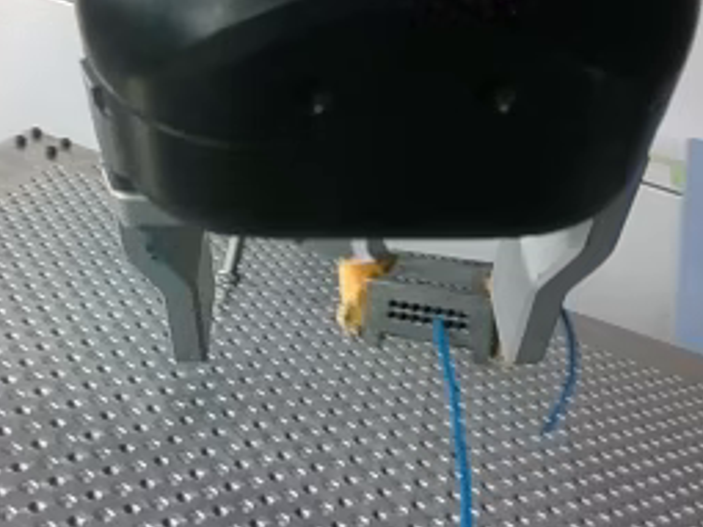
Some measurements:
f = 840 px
Estimate how far pixel (x=668, y=445) lies from pixel (x=436, y=291) in the physical scene. Reply in plain English.
Answer: That's roughly 15.7 inches.
How far away from the viewer does pixel (x=31, y=70) sit? Reply in plain English.
Answer: 48.4 inches, roughly.
am i right that pixel (x=56, y=186) is further from camera than pixel (x=354, y=415)
Write 1 for yes and 0 for no.
Answer: 1
From where the camera stands, is pixel (x=28, y=321) or pixel (x=436, y=291) closer? Reply in plain English.
Answer: Going with pixel (x=436, y=291).
